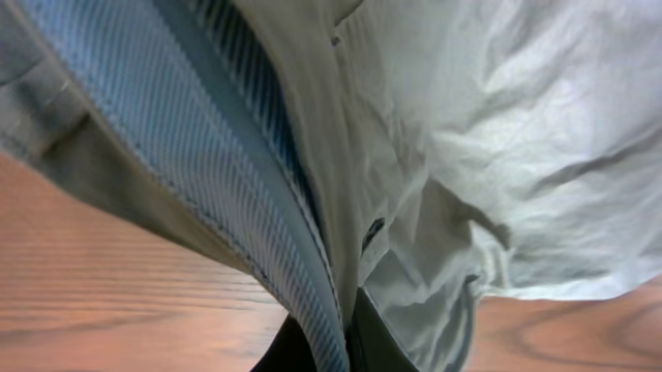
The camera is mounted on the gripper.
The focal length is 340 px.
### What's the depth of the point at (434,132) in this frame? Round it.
23 centimeters.

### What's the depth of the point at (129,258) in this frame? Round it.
24 centimeters.

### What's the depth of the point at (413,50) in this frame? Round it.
22 centimeters.

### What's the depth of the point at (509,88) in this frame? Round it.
22 centimeters.

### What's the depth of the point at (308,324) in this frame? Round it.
7 centimeters.

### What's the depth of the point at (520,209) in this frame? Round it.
25 centimeters.

